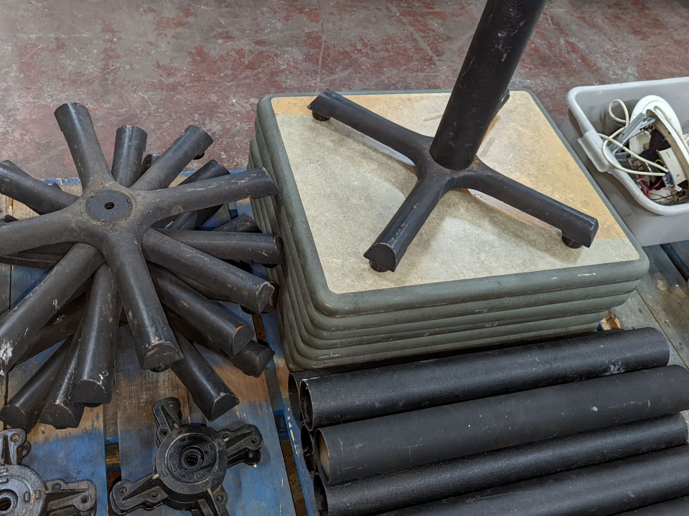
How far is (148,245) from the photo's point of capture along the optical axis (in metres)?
1.27

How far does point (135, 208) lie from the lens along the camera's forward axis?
4.20 feet

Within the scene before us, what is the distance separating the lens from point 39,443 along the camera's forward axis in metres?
1.26

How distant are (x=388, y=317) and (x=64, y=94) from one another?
1.70m

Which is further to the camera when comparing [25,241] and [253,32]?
[253,32]

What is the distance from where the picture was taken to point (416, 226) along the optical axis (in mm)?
1359

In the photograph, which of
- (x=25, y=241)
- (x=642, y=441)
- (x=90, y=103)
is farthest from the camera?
(x=90, y=103)

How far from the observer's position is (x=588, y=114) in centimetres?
209

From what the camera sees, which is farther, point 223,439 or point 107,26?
point 107,26

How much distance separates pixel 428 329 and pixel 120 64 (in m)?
1.80

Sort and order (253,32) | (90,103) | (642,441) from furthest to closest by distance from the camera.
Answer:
(253,32) > (90,103) > (642,441)

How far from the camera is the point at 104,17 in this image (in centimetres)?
270

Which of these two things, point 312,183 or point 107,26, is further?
point 107,26

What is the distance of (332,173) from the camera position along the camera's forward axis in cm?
150

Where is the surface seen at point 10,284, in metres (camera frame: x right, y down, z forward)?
(-0.77, 0.06, 1.46)

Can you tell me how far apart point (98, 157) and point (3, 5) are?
69.2 inches

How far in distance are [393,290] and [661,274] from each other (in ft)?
3.52

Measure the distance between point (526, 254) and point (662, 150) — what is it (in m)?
0.79

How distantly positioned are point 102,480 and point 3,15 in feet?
7.16

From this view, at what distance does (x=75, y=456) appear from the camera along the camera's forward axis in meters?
1.26

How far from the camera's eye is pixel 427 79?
2.77 meters

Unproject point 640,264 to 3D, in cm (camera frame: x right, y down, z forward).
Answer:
(68, 2, 148)

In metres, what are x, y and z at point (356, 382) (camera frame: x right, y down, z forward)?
(0.02, 0.25, 1.30)
